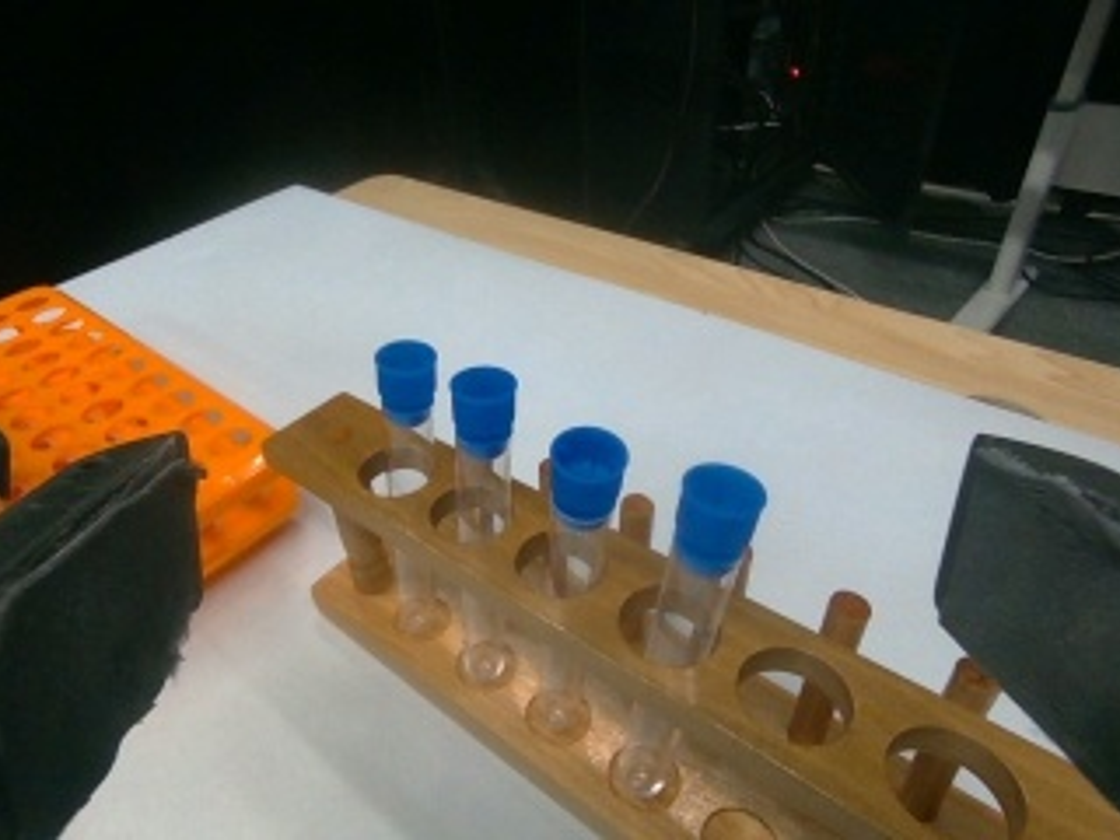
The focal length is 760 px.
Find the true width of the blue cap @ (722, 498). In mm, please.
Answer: 14 mm.
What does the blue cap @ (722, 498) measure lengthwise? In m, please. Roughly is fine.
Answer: 0.02 m.
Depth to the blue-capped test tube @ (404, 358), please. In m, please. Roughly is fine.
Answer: 0.20 m.
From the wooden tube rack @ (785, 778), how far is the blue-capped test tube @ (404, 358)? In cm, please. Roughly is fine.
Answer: 13 cm.
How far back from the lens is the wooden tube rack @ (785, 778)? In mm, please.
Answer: 145 mm.
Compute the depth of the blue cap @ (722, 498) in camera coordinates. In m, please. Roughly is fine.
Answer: 0.15 m.
